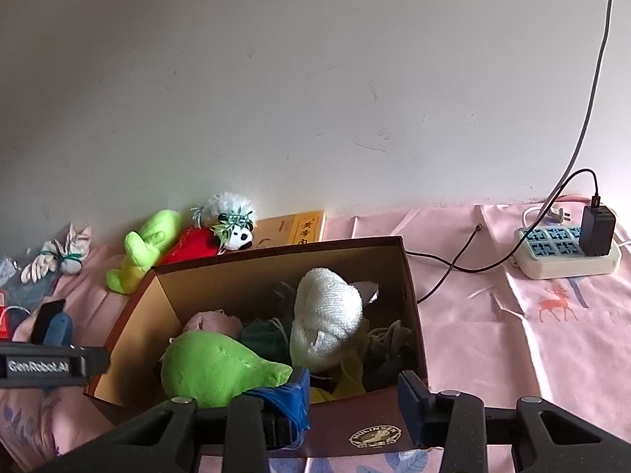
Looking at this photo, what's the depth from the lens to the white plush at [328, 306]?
32.3 cm.
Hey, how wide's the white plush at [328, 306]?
6.1 cm.
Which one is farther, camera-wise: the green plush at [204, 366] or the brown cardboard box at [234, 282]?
The brown cardboard box.
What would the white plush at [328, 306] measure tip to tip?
9.3 cm.
